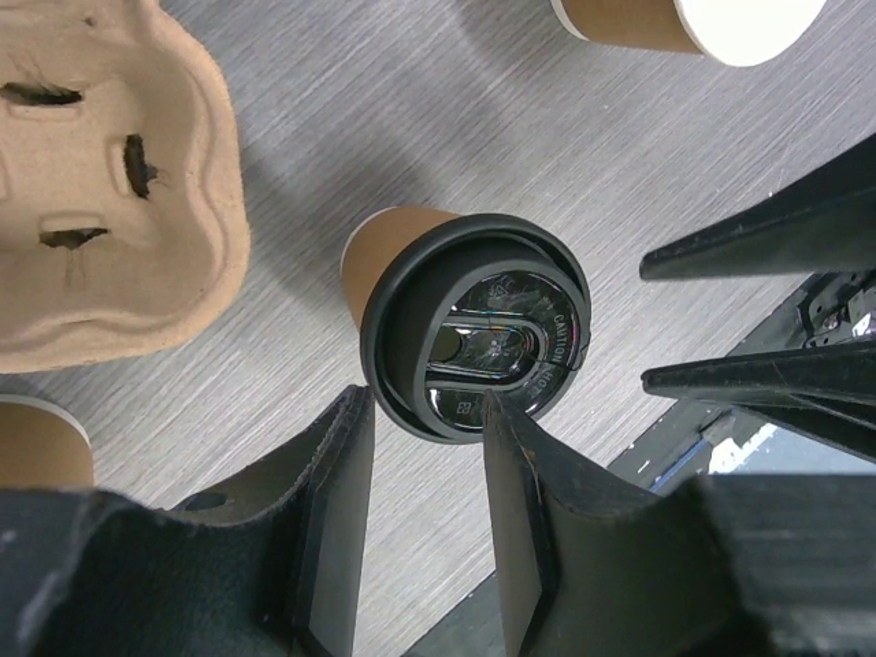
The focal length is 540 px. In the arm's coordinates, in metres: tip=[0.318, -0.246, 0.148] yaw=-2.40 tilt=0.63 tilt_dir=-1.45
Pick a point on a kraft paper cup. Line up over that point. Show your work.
Kraft paper cup: pixel (44, 444)
Spot straight below the gripper: (387, 351)
Error right in the image ≈ -0.118 m
Error up in the image ≈ -0.043 m
Image right, in the arm's axes = (cos(yaw), sin(yaw)) = (cos(-2.40), sin(-2.40)) = (-0.737, -0.675)
Image up, in the arm's axes = (-sin(yaw), cos(yaw)) = (0.675, -0.737)
Move = error right × image right + error up × image up = -0.118 × (-0.737, -0.675) + (-0.043) × (0.675, -0.737) = (0.058, 0.111) m
Goal = tip + move = (0.318, -0.246) + (0.058, 0.111) = (0.376, -0.135) m
Distance to move = √(0.058² + 0.111²) = 0.125 m
Lined up already (within 0.02 m)? 0.125 ≥ 0.02, so no
